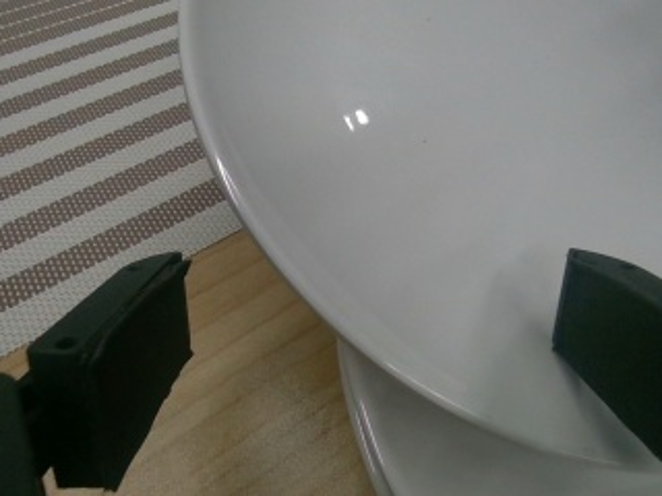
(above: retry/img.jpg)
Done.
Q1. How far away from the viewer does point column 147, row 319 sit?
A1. about 3.0 in

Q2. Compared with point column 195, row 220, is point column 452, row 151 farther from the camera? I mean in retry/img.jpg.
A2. nope

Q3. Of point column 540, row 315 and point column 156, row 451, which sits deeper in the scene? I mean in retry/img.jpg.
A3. point column 156, row 451

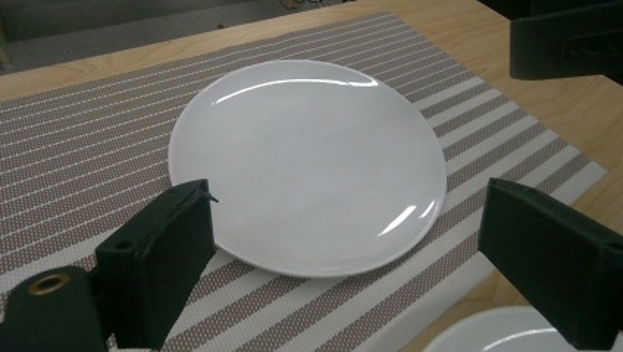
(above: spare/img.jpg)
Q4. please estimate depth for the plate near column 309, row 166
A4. about 9.5 in

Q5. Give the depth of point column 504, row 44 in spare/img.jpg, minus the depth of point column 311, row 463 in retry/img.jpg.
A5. 11.2 in

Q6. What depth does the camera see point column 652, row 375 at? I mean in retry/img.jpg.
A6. about 2.6 in

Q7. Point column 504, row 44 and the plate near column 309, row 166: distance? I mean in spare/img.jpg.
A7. about 12.9 in

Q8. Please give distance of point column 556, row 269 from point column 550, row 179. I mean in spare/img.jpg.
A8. about 9.7 in

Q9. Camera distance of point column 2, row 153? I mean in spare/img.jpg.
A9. about 8.7 in

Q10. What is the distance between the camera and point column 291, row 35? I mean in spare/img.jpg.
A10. about 13.7 in

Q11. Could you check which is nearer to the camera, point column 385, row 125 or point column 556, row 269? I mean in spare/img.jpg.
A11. point column 556, row 269

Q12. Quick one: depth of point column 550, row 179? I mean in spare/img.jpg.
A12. about 10.6 in

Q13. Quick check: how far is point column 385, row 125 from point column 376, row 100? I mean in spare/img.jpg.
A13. about 1.0 in

